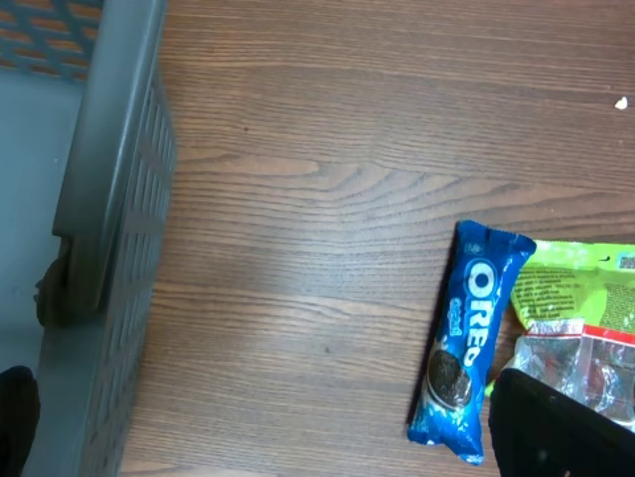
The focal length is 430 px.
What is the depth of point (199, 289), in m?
0.386
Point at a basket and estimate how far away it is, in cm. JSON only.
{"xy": [5, 138], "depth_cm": 38.2}
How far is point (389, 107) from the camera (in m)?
0.396
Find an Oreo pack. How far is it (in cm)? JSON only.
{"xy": [492, 251], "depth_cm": 36.4}
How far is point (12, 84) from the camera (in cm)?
38.3
